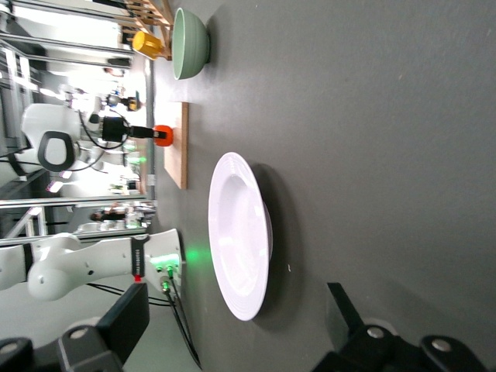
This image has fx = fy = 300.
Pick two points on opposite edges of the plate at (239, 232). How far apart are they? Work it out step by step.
True span ~ 20.7 cm
Edges: (229, 153), (251, 319)
Span in the image = sqrt((251 - 229)**2 + (319 - 153)**2) = 167 px
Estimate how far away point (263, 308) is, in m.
0.399
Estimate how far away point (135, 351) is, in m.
0.806
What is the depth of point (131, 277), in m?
1.026
